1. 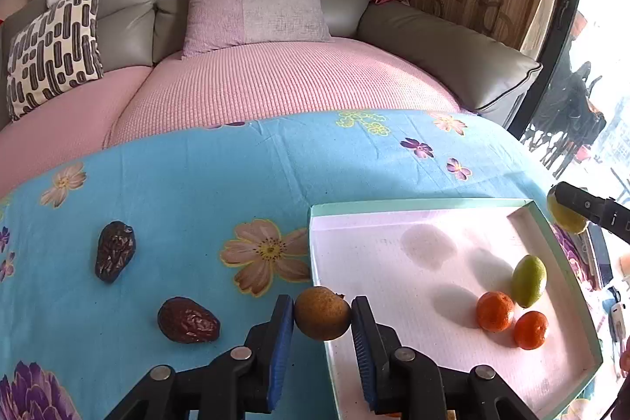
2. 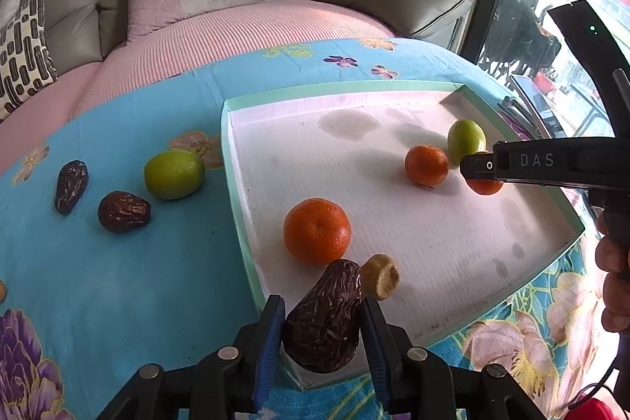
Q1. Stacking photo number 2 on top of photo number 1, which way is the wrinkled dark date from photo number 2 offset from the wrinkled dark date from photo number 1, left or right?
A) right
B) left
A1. A

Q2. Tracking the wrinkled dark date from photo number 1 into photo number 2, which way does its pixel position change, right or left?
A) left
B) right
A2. B

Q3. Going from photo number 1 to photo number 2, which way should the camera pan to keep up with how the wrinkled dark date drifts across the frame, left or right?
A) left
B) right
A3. B

